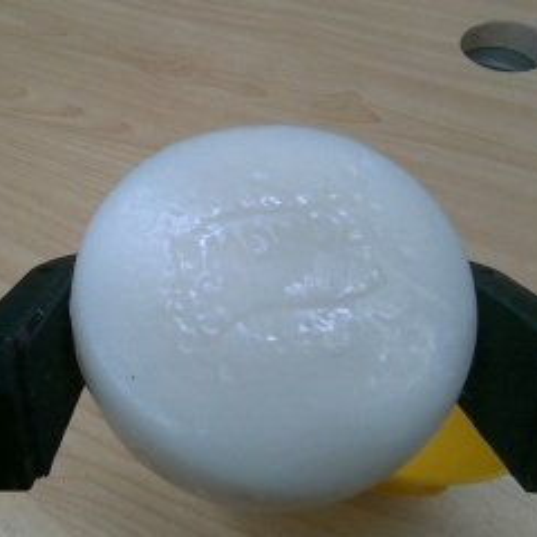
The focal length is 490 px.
> How wide is the white round soap bar located at (274, 300), so I know how far to open the claw? No need to be exact.
6 cm
> Depth estimate for the white round soap bar located at (274, 300), please. No need to be exact.
7 cm
